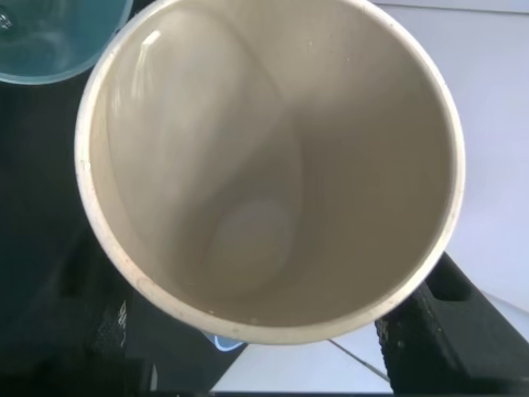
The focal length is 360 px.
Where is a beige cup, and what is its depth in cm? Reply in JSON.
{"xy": [268, 164], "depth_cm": 12.9}
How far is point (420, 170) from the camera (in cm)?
8.6
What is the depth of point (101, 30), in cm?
13.1
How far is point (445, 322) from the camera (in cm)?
7.2
